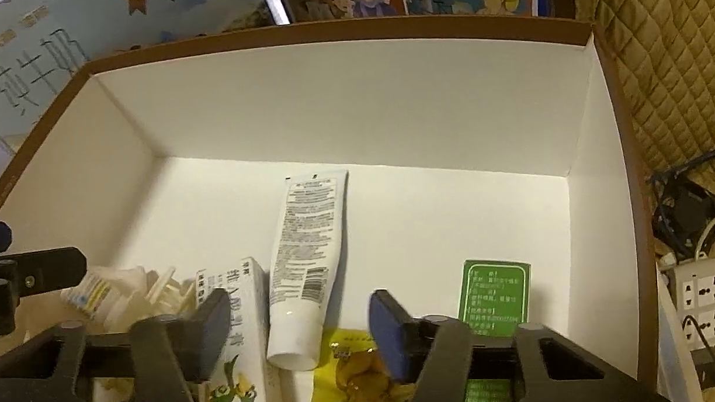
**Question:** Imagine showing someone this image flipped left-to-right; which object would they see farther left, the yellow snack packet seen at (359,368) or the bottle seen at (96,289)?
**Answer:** the yellow snack packet

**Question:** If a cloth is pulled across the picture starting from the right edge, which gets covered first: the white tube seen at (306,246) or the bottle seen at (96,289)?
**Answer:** the white tube

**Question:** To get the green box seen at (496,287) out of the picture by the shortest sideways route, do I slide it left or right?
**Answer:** right

